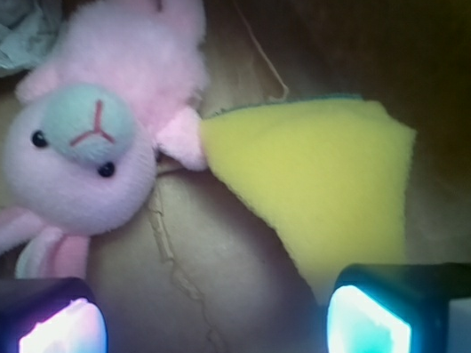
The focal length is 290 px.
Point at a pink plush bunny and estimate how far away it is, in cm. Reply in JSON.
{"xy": [109, 100], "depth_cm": 6.0}
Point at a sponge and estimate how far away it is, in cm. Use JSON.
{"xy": [318, 166], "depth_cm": 7.0}
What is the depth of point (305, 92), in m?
0.106
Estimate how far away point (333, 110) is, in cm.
7.0
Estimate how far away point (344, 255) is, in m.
0.073
